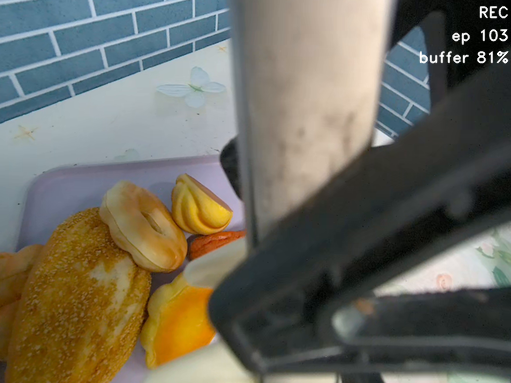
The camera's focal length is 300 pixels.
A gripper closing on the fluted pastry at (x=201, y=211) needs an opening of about 7.2 centimeters.
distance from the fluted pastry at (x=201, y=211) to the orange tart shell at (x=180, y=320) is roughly 10.2 centimeters
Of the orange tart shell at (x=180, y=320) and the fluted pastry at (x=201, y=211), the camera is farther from the fluted pastry.
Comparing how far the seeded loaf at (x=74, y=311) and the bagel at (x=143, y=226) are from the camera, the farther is the bagel.
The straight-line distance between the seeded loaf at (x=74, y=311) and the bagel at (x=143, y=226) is 8.1 centimeters.
